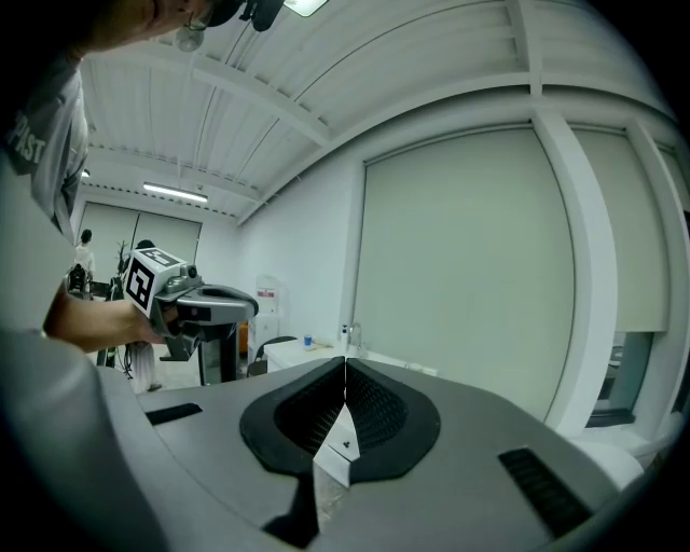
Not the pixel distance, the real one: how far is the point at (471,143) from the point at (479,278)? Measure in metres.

~0.986 m

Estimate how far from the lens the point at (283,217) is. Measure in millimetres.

Approximately 2041 mm.

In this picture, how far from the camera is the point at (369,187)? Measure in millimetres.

That's 1375 mm.

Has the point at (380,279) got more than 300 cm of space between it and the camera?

no

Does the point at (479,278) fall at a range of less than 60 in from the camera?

yes

